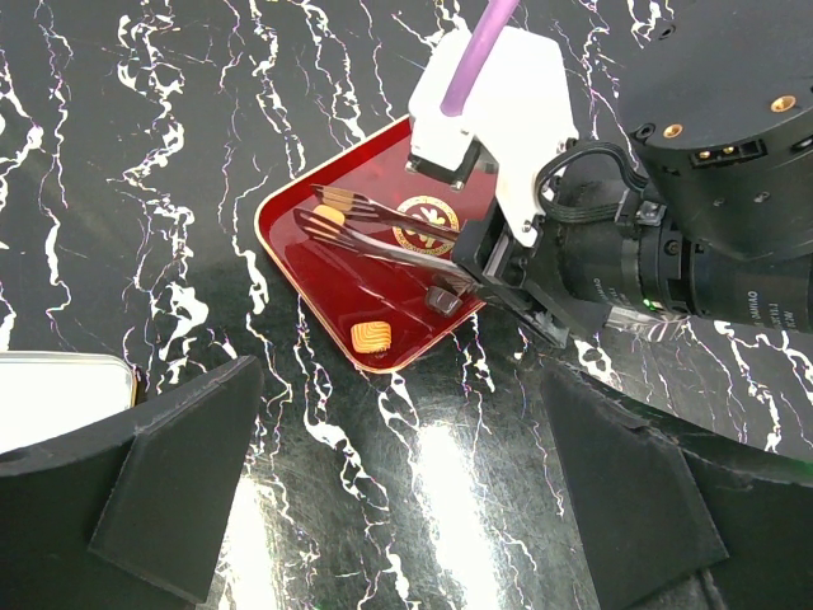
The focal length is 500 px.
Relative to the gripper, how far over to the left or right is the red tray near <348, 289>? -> 0.046m left or so.
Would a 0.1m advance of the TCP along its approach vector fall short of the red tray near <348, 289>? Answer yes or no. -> Yes.
